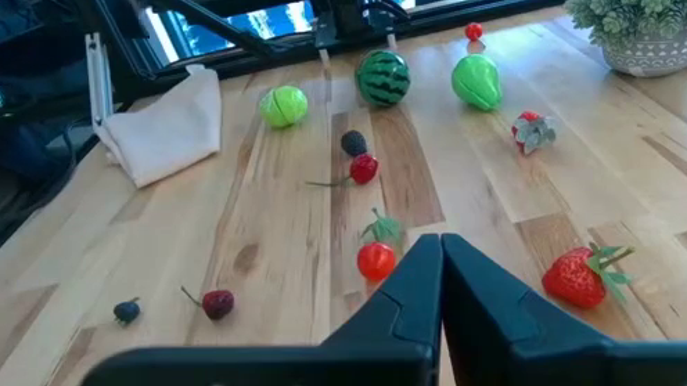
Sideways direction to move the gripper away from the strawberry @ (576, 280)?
Left.
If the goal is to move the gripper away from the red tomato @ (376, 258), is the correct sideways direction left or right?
Right.
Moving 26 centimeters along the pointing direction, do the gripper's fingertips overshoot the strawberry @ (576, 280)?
Yep.
